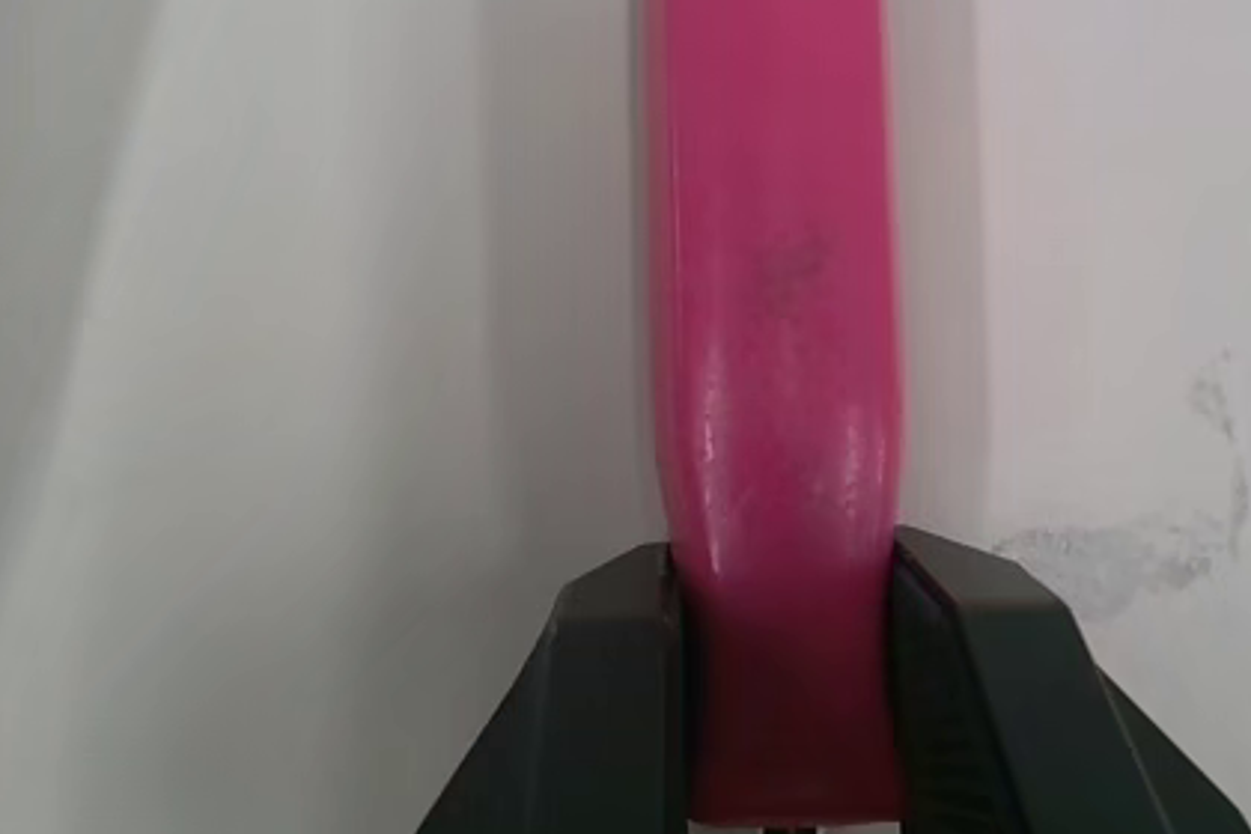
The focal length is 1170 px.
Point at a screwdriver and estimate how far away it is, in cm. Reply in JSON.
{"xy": [775, 344], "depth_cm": 9.0}
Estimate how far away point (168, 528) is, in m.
0.104
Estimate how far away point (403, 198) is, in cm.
10.9
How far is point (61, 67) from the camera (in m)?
0.113
